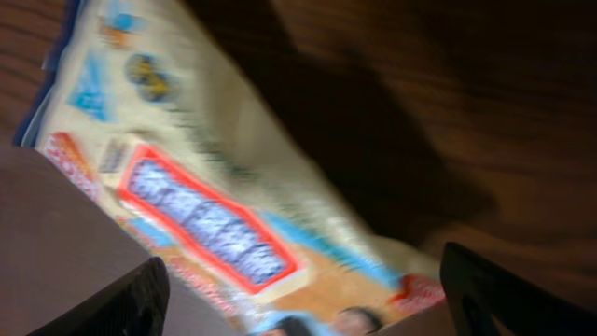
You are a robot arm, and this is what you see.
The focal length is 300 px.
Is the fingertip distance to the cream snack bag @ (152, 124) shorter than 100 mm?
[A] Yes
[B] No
A
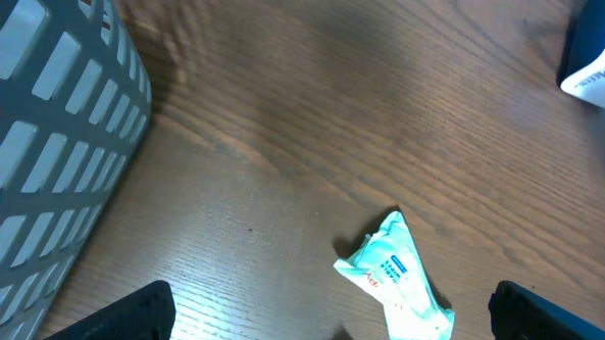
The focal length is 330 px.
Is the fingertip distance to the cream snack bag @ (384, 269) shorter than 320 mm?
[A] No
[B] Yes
B
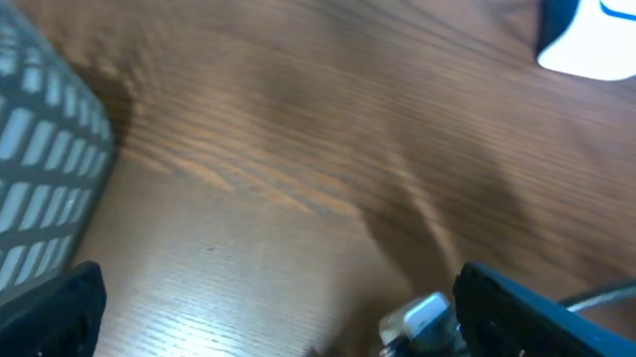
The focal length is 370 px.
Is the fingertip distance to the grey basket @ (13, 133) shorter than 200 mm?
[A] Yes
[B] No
A
